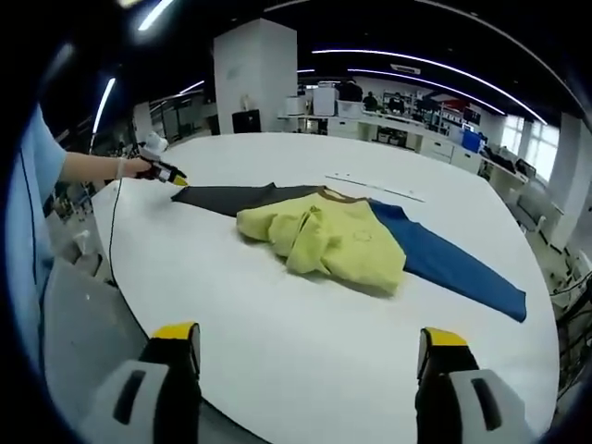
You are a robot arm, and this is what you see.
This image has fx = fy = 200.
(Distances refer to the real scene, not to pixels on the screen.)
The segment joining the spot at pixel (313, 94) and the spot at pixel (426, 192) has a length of 224.9 cm.
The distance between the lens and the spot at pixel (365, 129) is 236.1 cm.
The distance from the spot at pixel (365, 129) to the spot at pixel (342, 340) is 283.2 cm.
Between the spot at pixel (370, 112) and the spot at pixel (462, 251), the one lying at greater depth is the spot at pixel (370, 112).
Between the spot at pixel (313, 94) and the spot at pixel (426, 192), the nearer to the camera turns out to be the spot at pixel (426, 192).
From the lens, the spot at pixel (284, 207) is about 41.3 cm away.
